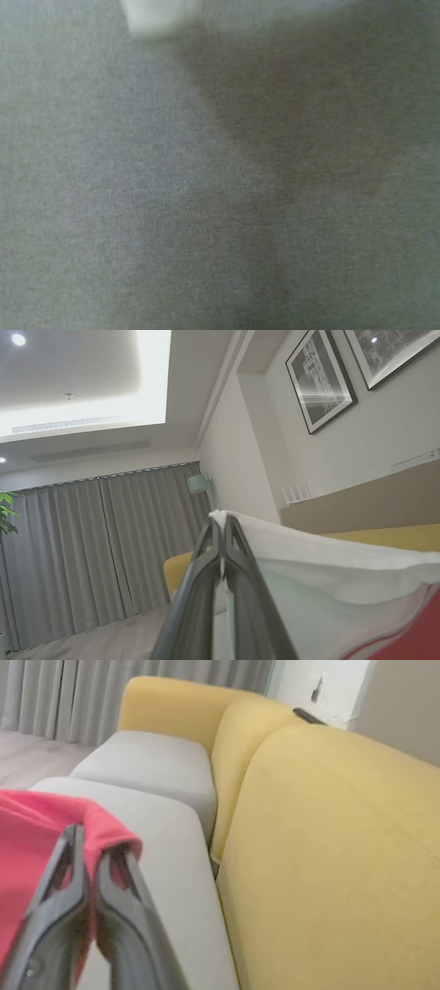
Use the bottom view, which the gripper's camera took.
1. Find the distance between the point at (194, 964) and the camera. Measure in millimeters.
roughly 651 mm
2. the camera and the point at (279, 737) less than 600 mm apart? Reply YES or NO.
NO
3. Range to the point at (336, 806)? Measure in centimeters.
roughly 67.2 cm
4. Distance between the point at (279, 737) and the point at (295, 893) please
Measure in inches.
roughly 25.1 in
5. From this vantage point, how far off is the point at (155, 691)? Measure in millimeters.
roughly 2526 mm
